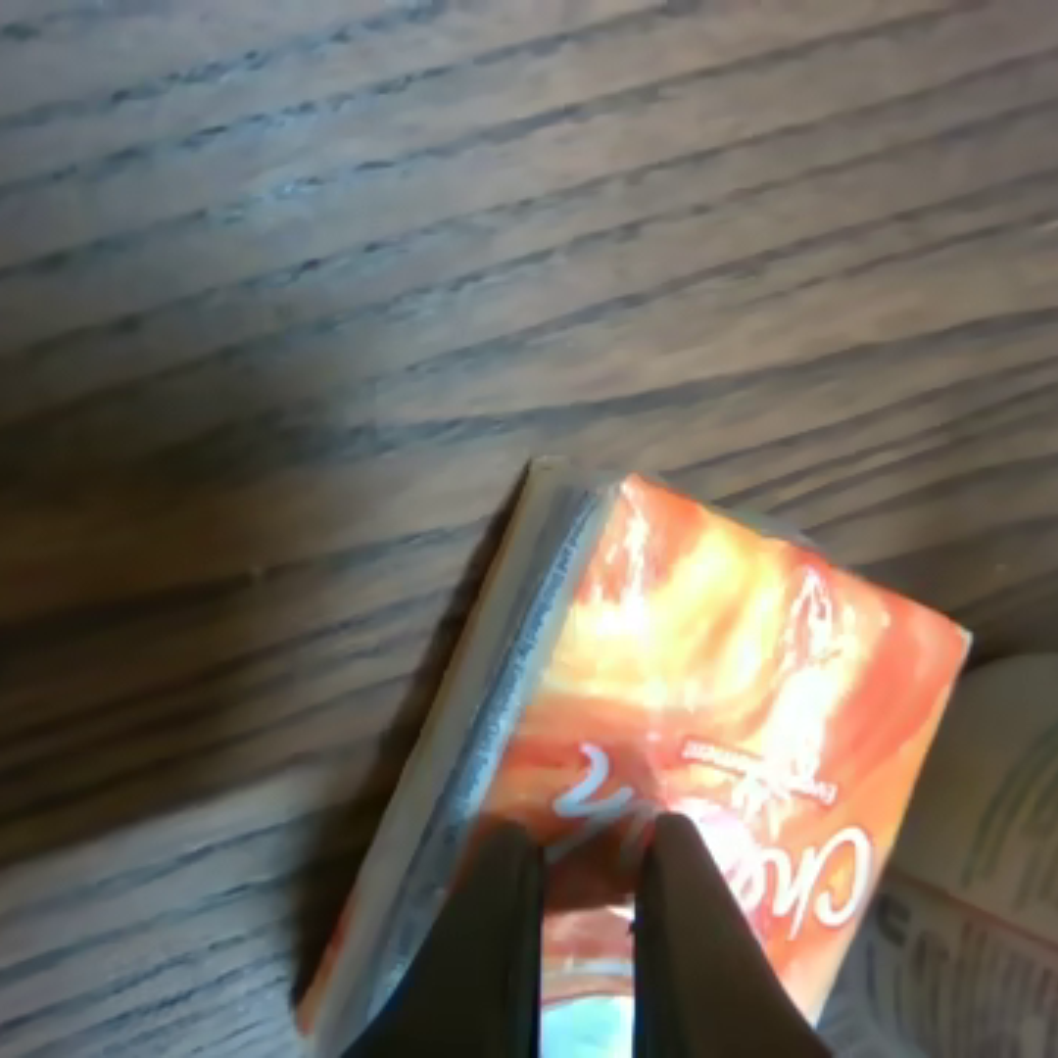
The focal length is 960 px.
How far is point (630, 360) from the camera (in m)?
0.117
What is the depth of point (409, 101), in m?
0.103
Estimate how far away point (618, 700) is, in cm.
9.4
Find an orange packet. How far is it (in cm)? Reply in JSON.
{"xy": [695, 677], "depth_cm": 9.6}
